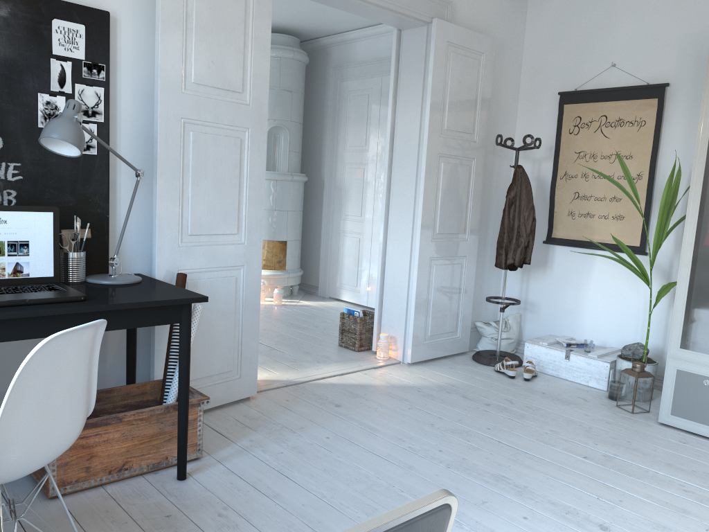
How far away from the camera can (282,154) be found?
6485 millimetres

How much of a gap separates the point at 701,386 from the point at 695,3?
2.42m

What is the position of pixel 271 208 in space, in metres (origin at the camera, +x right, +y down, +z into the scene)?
(-0.86, -0.72, 6.39)

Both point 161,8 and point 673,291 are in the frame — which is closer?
point 161,8

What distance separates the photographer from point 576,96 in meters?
4.48

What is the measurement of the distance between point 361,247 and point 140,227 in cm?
360

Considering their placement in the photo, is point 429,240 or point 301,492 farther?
point 429,240

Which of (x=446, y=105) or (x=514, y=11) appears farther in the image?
(x=514, y=11)

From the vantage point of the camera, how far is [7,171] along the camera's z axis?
8.22ft

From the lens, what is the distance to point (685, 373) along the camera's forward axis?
3353mm

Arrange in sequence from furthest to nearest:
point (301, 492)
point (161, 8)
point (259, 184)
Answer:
point (259, 184)
point (161, 8)
point (301, 492)

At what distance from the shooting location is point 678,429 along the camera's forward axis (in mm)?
3411

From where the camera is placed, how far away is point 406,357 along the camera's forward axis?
4.39m

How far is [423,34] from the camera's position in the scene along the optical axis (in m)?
4.11

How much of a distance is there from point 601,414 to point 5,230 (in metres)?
3.18

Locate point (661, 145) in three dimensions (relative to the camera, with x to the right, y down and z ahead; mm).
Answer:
(2047, -881, 4093)

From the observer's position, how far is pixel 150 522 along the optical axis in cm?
217

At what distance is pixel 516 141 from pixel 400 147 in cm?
115

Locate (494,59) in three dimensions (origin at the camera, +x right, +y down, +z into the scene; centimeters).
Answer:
(105, -163, 461)

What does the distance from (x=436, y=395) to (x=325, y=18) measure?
3.92 metres

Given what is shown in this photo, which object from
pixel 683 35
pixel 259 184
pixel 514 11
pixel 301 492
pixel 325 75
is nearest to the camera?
pixel 301 492

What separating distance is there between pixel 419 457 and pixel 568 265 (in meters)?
2.40

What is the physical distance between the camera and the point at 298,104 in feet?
21.1
